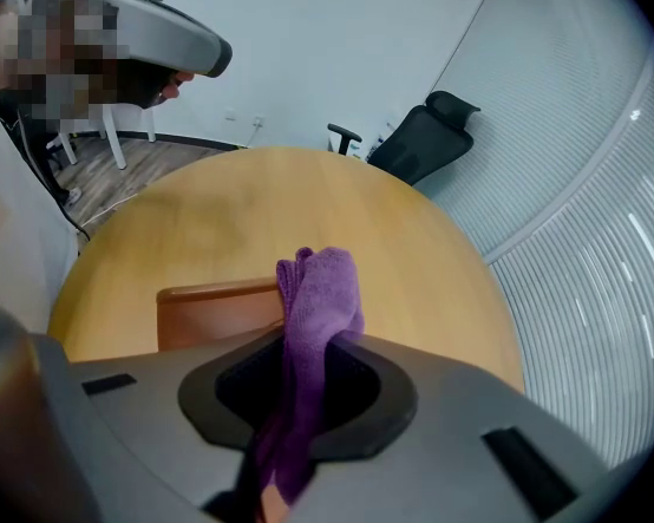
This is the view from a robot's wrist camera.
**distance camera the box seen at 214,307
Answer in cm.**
Estimated at 10.9 cm.

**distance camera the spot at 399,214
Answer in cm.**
Estimated at 43.0 cm.

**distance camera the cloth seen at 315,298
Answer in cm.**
Estimated at 9.0 cm.

